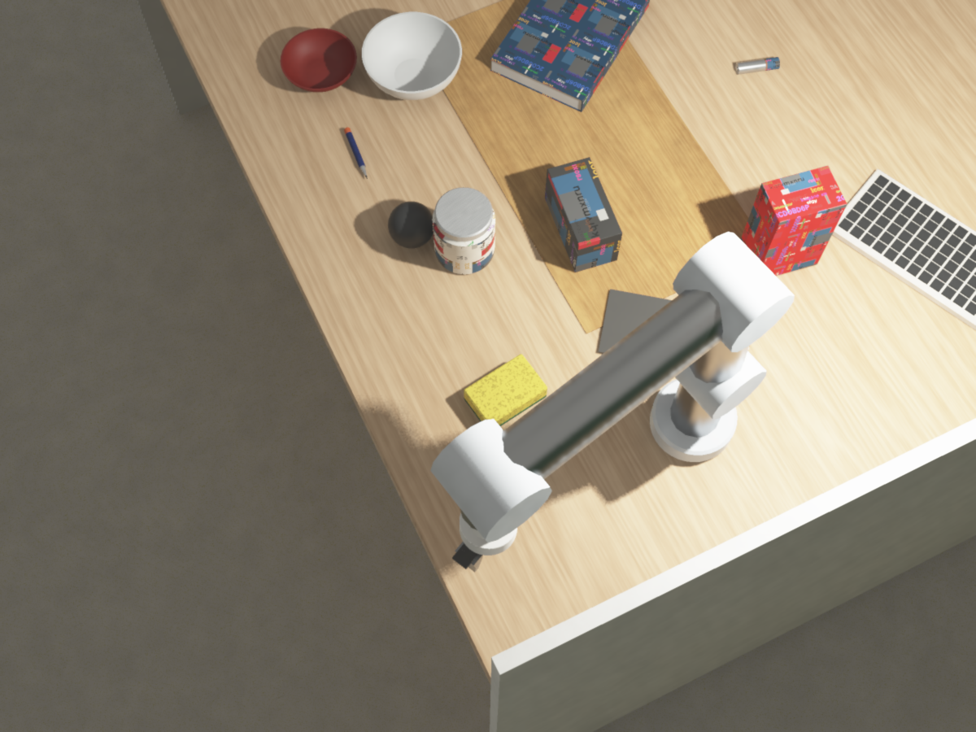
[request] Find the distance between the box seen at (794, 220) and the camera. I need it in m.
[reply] 1.65 metres
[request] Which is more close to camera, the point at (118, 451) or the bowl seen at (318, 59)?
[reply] the bowl seen at (318, 59)
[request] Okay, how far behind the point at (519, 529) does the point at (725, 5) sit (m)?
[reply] 0.35 metres
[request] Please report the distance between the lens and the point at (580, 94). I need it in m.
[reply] 1.89 metres
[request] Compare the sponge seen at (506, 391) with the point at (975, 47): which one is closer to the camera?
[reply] the sponge seen at (506, 391)
